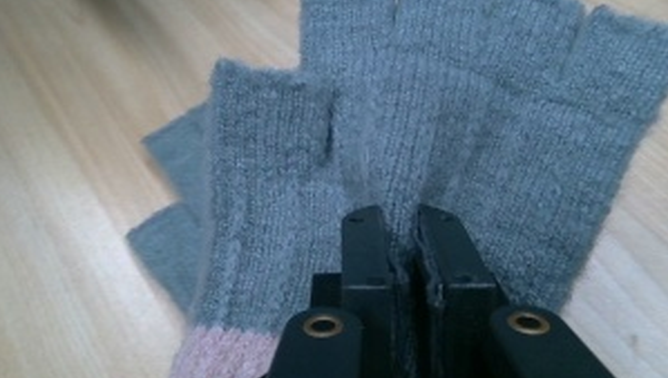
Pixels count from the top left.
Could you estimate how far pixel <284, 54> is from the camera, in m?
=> 0.253
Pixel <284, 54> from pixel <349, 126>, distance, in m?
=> 0.144
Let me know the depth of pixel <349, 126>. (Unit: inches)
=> 4.8
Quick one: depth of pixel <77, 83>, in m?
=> 0.264
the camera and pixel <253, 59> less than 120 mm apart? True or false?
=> false
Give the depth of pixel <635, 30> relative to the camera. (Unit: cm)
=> 12.1
